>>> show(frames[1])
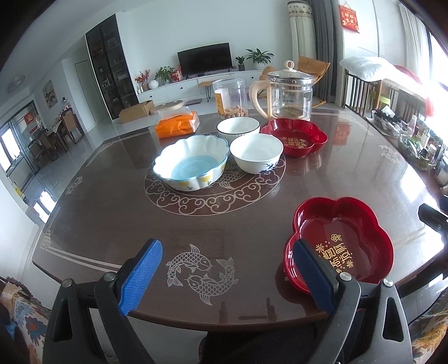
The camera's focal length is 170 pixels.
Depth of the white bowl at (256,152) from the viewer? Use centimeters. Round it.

Roughly 38cm from the viewpoint.

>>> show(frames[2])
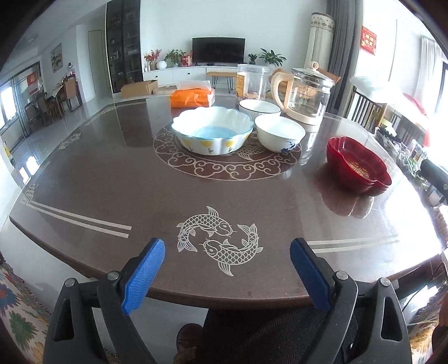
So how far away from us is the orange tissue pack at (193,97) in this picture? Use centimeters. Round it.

I'd say 50cm.

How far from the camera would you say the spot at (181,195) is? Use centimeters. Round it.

Around 26cm.

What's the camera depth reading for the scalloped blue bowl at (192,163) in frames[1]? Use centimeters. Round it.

Close to 42cm.

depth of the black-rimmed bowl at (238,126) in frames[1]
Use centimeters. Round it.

46cm from the camera.

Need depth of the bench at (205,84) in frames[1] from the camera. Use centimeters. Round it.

That's 222cm.

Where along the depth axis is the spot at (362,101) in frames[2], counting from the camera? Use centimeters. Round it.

148cm, roughly.

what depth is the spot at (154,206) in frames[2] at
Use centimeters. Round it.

The camera is 25cm from the spot at (154,206) in frames[2].

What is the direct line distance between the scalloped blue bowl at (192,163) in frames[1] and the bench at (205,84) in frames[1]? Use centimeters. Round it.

That's roughly 239cm.

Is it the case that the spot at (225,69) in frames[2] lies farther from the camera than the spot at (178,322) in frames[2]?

Yes.

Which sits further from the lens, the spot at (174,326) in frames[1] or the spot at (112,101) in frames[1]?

The spot at (112,101) in frames[1] sits farther back.

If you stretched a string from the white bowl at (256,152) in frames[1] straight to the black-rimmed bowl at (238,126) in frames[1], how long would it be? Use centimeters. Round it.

It's about 13cm.

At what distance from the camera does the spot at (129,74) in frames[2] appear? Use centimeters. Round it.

The camera is 224cm from the spot at (129,74) in frames[2].

